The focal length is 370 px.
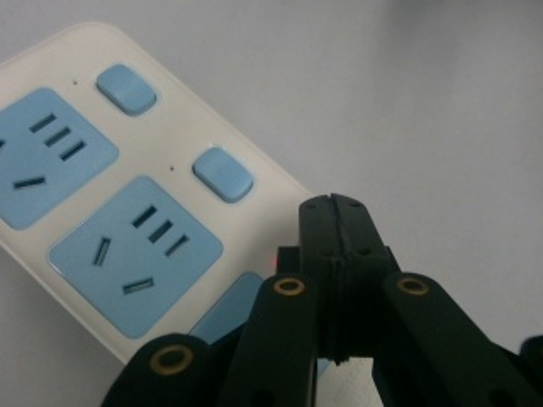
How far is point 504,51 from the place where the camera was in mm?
197

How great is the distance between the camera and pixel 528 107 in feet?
0.61

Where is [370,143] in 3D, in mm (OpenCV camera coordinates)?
(45, -27, 163)

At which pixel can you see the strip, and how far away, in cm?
(182, 134), 11.8 cm

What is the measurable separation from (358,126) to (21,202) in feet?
0.42

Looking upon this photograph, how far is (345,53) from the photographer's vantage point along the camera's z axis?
7.05 inches

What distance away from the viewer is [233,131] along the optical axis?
122mm

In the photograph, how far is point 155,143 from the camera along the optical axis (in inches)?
4.56

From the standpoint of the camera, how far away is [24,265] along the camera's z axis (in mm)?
99

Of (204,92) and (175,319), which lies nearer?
(175,319)

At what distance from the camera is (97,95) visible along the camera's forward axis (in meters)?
0.12

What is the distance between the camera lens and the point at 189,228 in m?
0.11

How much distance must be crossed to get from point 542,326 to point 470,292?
0.03 m

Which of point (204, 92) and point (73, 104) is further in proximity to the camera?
point (204, 92)

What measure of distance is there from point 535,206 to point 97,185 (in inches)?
7.17

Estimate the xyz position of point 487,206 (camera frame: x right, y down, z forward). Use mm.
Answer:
(98, 1, 160)
